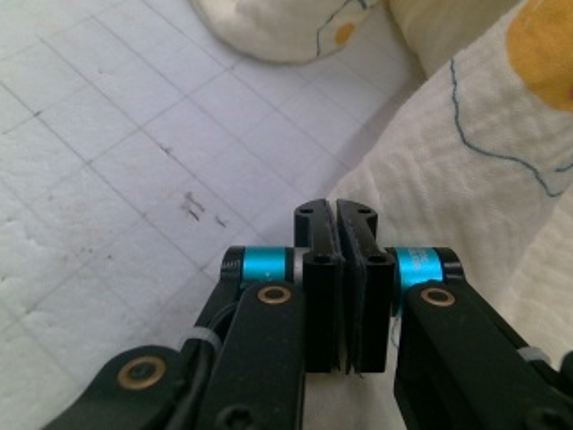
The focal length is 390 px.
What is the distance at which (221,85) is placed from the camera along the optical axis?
0.139 meters

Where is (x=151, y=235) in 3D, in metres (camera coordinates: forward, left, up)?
(0.111, 0.038, -0.006)

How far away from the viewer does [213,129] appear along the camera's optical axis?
130 mm

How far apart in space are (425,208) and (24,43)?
0.451 ft

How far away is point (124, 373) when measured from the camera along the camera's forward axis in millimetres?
56

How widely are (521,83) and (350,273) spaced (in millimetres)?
72

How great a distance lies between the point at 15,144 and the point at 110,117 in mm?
27

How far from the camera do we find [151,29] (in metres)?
0.143

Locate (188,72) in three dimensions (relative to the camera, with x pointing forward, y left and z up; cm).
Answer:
(13.8, 3.5, 5.0)

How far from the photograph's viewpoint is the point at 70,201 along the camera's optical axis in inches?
4.36

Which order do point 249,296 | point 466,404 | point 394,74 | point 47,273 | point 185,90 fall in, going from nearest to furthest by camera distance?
point 466,404 < point 249,296 < point 47,273 < point 185,90 < point 394,74

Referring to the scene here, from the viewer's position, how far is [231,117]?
0.438ft

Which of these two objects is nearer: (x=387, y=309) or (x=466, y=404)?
(x=466, y=404)

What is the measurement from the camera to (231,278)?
0.260 feet

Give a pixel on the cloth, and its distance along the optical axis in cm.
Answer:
(496, 180), 10.4 cm

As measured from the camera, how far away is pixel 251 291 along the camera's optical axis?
0.071 m

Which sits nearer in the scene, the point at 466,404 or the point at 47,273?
the point at 466,404

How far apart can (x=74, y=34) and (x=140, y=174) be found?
60 millimetres
